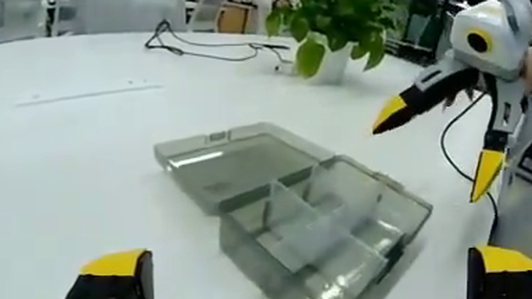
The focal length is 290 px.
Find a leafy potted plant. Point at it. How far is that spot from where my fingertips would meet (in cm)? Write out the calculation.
Where the fingertips would meet: at (316, 261), depth ≈ 11.6 cm
Leafy potted plant: at (338, 21), depth ≈ 68.0 cm
Ahead = object depth - fingertip depth = 68.0 - 11.6 = 56.4 cm
Right of the fingertips ≈ 7.1 cm
Down from the fingertips ≈ -31.0 cm
Distance = √(ahead² + right² + down²) = √(56.4² + 7.1² + (-31.0)²) = 64.7 cm
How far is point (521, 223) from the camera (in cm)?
27.7
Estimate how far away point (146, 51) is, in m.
0.706
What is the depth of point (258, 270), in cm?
18.8
